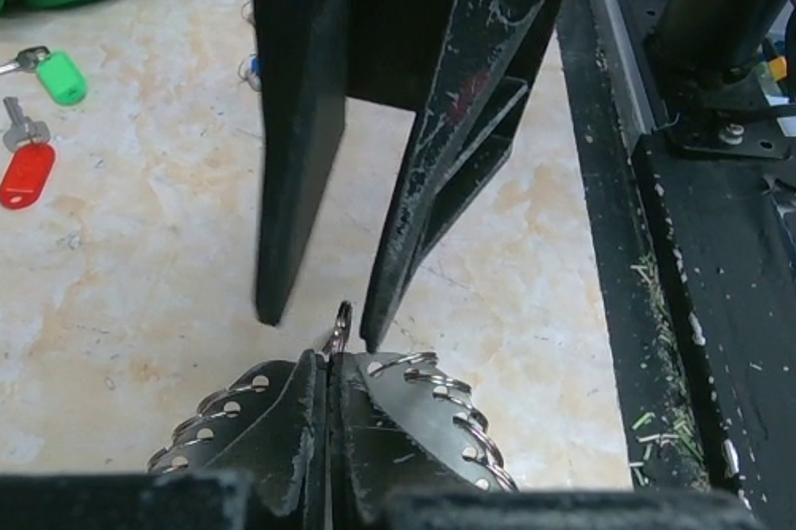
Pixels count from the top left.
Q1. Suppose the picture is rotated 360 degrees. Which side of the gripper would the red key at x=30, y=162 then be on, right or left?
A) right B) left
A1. B)

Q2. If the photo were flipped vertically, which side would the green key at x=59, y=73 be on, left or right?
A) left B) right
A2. A)

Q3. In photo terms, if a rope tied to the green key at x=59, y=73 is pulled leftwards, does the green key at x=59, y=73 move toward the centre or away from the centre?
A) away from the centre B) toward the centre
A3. A)

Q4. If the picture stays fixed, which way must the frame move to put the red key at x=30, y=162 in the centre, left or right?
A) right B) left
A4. B)

